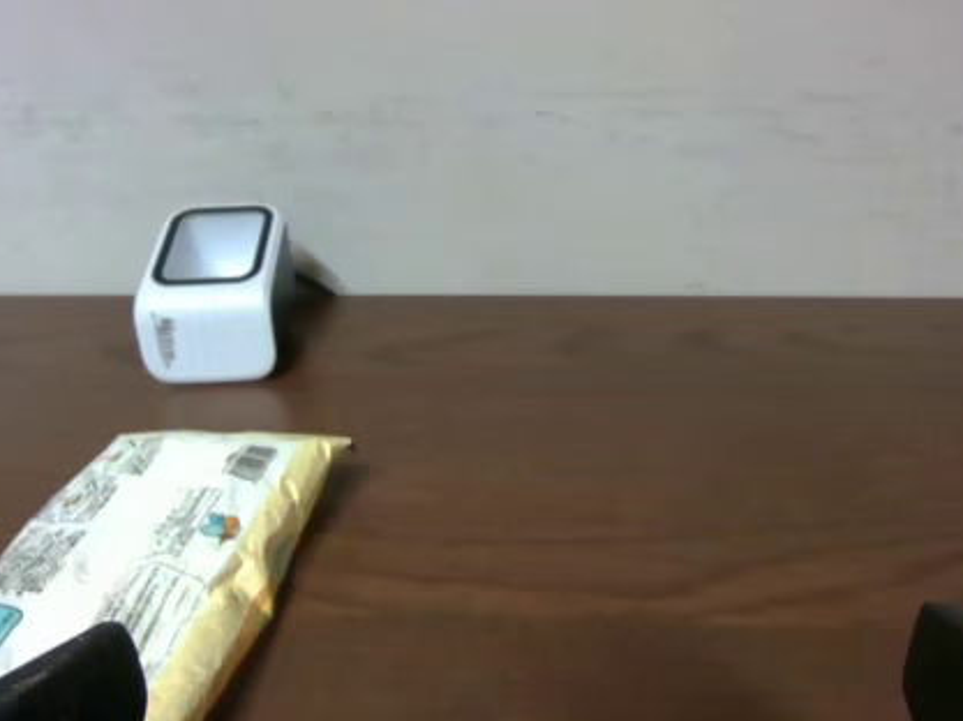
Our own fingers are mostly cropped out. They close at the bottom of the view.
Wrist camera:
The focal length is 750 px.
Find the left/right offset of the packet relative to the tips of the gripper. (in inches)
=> left: 6 inches
